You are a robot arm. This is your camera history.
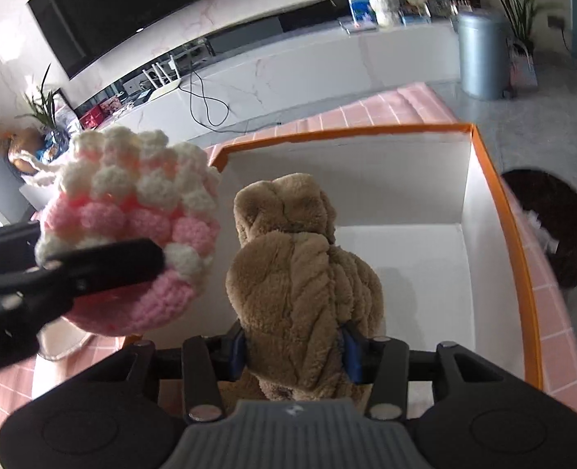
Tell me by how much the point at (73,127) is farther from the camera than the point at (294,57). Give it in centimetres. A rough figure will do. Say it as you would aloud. forty centimetres
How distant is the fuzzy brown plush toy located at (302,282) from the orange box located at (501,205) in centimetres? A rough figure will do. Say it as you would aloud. thirteen centimetres
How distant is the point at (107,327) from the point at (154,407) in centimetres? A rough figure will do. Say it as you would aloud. eight centimetres
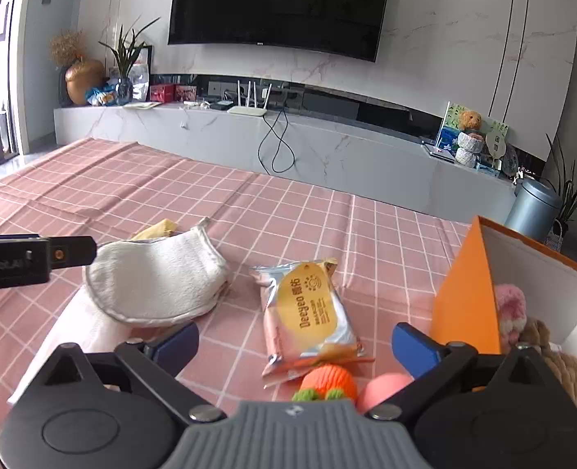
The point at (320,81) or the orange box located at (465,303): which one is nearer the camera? the orange box located at (465,303)
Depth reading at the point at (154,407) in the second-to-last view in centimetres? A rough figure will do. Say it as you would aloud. six centimetres
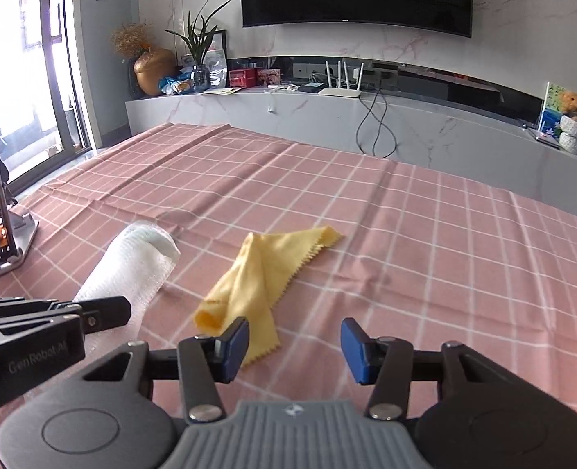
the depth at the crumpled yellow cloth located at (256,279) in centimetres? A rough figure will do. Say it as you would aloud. twenty-two centimetres
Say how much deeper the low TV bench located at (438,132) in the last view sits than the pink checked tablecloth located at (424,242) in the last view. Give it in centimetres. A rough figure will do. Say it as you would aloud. ninety-two centimetres
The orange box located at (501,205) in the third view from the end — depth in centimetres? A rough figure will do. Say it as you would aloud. fifteen centimetres
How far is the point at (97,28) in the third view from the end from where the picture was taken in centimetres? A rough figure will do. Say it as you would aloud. one hundred fifteen centimetres
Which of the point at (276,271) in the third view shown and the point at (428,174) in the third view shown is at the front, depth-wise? the point at (276,271) in the third view shown
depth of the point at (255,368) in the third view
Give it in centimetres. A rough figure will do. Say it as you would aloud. eighteen centimetres
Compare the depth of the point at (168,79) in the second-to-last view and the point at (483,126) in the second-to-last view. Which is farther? the point at (168,79) in the second-to-last view
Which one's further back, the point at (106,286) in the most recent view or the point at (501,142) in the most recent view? the point at (501,142) in the most recent view
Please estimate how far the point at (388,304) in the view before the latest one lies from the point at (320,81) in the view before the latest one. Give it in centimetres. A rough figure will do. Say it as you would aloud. one hundred fifty-three centimetres
